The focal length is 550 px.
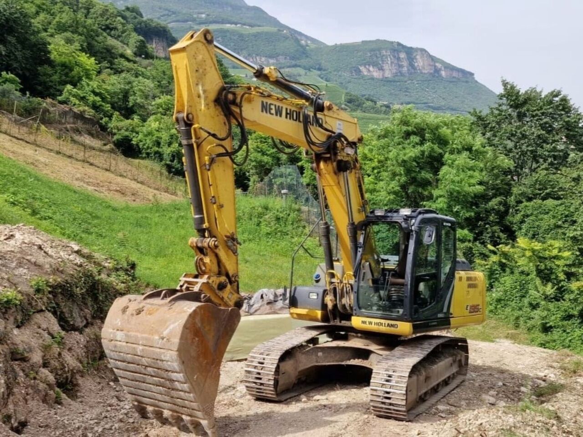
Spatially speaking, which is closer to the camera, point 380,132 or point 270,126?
point 270,126

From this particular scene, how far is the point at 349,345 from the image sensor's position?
312 inches

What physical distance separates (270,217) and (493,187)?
944 cm

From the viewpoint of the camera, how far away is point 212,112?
5949mm

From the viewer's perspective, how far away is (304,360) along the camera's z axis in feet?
25.4

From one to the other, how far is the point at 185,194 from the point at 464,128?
14.2 meters

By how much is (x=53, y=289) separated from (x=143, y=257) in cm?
760

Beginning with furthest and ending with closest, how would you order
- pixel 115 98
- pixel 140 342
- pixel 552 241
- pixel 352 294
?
pixel 115 98, pixel 552 241, pixel 352 294, pixel 140 342

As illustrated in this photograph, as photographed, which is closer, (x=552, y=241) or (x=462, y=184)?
(x=552, y=241)

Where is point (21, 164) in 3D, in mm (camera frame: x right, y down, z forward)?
(-9563, -1909, 19422)

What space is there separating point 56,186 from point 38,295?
1255cm

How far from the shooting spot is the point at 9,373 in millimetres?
5605

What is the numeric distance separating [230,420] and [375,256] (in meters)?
3.13

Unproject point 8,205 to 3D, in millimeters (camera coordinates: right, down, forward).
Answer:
(-6495, -309, 12617)

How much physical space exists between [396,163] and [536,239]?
586cm

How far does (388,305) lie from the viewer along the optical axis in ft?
24.5

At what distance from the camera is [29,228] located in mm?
9352

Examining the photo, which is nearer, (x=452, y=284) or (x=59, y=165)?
(x=452, y=284)

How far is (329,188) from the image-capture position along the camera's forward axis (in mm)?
8055

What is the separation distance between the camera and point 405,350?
7332 millimetres

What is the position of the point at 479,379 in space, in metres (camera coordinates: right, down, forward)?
(3.08, 2.64, 8.99)

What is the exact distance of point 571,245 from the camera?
17.0 metres

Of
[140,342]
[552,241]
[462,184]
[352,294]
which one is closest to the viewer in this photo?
[140,342]
